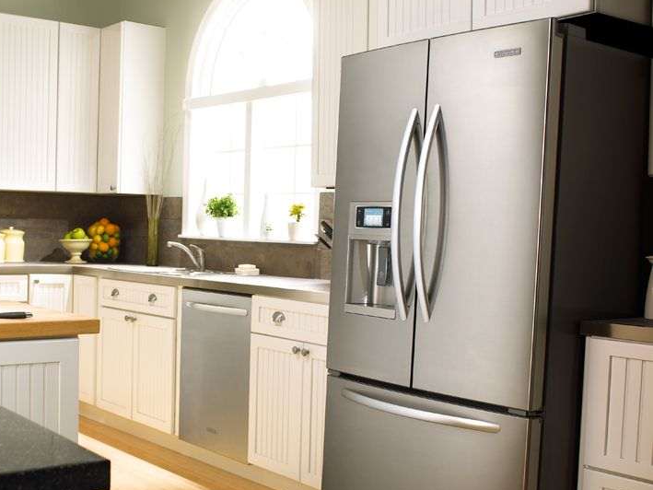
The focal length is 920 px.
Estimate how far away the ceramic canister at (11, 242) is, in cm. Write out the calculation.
Edges: (11, 226), (14, 263)
Actual span ≈ 22.8 cm
Span in the image = √((14 − 11)² + (263 − 226)²) = 37 px
Distance = focal length × actual span ÷ span in the image = 920 × 22.8 ÷ 37 = 566.9 cm
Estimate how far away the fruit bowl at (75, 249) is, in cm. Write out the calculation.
Edges: (59, 242), (90, 242)
Actual span ≈ 19.7 cm
Span in the image = 90 − 59 = 31 px
Distance = focal length × actual span ÷ span in the image = 920 × 19.7 ÷ 31 = 584.6 cm
